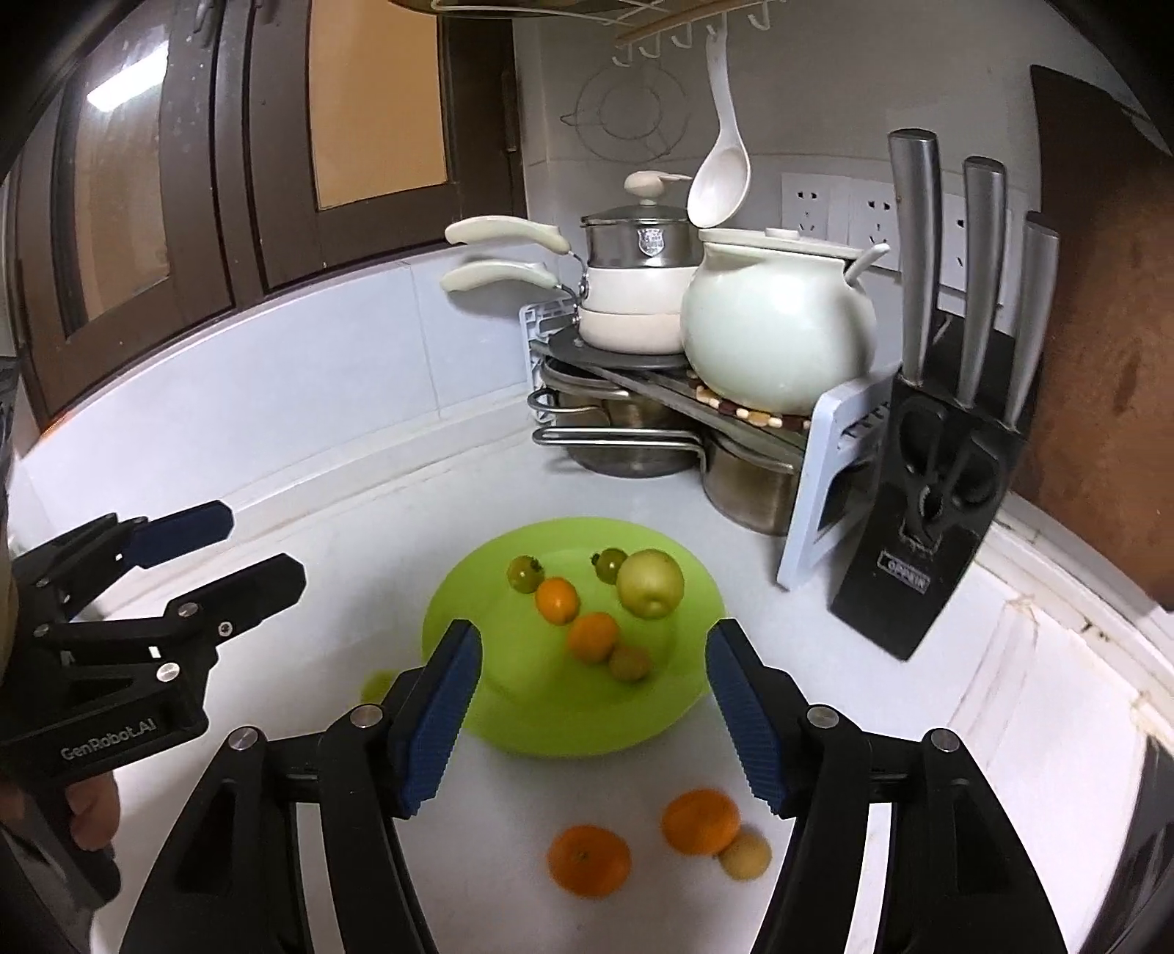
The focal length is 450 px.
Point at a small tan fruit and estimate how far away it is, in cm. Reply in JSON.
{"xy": [748, 856], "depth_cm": 16.8}
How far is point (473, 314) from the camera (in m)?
0.500
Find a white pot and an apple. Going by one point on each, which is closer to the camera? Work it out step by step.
White pot: at (776, 326), depth ≈ 25.8 cm
Apple: at (650, 581), depth ≈ 30.7 cm
Depths: 25.8 < 30.7
Closer: white pot
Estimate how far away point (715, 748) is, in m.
0.244
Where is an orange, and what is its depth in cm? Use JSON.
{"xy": [588, 859], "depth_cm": 16.8}
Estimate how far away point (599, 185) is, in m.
0.453
